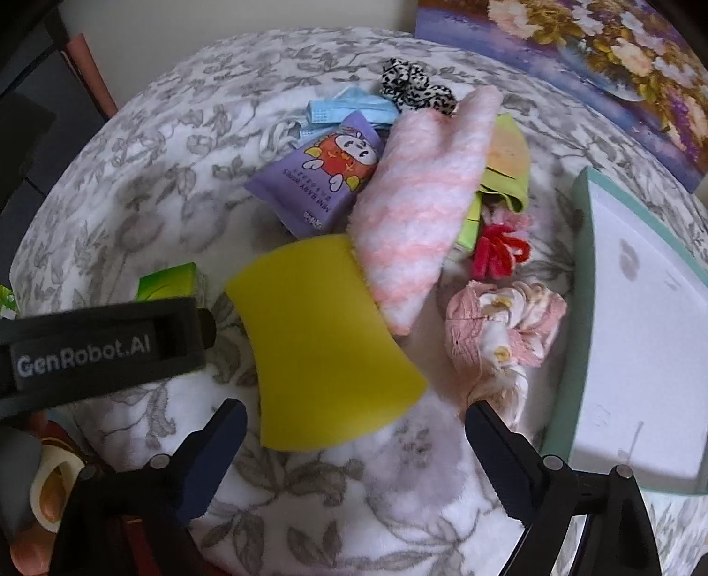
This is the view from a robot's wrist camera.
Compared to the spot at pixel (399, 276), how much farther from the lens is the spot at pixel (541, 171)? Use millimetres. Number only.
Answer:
78
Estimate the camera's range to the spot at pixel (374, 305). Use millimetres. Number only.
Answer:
128
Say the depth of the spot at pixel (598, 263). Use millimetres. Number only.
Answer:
134
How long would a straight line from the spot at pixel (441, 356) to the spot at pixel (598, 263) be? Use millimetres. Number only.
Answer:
122
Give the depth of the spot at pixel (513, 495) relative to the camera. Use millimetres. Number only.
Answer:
61
